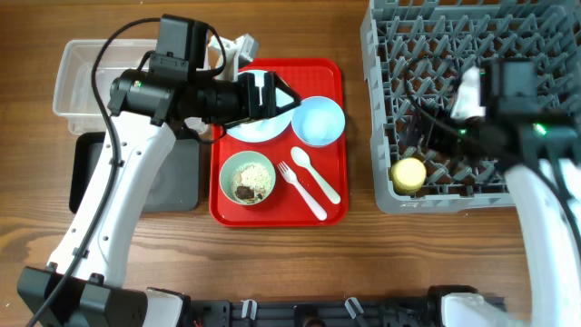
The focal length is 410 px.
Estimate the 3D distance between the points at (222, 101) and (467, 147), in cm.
34.2
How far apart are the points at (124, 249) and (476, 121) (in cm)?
46.8
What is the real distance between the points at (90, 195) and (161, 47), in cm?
20.0
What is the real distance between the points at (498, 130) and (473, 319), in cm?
28.1
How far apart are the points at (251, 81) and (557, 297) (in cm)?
43.4
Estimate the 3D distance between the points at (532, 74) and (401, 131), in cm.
22.2
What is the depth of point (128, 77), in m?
0.465
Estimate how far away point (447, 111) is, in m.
0.611
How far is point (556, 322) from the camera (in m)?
0.391
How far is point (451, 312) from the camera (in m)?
0.648
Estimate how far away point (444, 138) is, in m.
0.611
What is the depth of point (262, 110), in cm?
58.5
